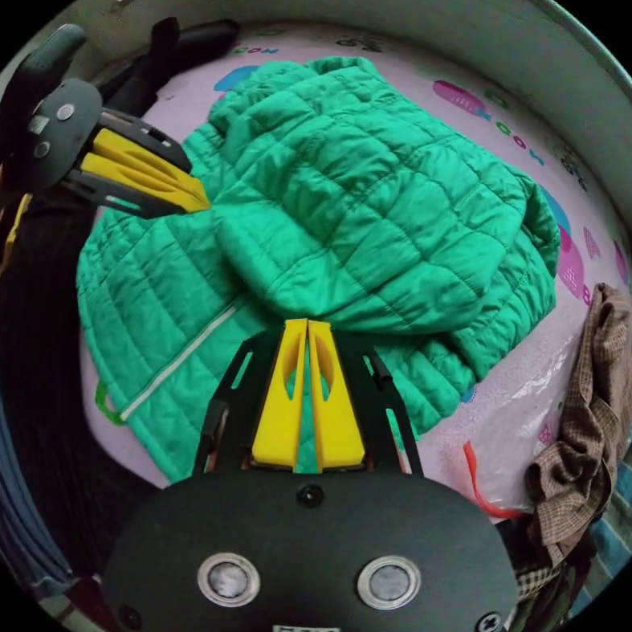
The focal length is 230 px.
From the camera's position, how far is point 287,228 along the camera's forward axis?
21.4 centimetres

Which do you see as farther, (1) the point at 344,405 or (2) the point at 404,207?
(2) the point at 404,207

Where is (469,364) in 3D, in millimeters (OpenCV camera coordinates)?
(162, 50, 203)

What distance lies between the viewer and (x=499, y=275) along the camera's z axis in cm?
19.5

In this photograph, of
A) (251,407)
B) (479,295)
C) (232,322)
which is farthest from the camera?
(232,322)

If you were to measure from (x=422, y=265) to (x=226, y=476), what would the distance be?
0.680ft

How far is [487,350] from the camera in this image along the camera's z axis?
0.195m

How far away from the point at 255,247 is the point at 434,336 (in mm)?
195

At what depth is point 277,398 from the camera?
0.244ft

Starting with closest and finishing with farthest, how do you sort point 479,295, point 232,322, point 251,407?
1. point 251,407
2. point 479,295
3. point 232,322

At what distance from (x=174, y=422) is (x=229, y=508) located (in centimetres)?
22.1

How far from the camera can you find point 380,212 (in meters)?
0.190

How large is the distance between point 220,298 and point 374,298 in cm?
15.4

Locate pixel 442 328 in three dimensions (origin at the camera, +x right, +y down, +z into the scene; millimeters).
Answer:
(117, 11, 191)

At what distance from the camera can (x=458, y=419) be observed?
0.248 metres

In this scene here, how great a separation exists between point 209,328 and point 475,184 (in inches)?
12.62

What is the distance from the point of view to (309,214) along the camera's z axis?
0.689 feet

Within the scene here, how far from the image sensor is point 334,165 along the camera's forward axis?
19.0cm

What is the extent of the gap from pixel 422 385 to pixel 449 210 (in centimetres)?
17.1

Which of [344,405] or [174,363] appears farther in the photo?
[174,363]

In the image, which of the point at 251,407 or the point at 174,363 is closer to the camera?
the point at 251,407

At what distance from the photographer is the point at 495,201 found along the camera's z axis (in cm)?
18.6

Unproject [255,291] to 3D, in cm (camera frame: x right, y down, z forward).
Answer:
(-5.3, -2.2, 19.3)
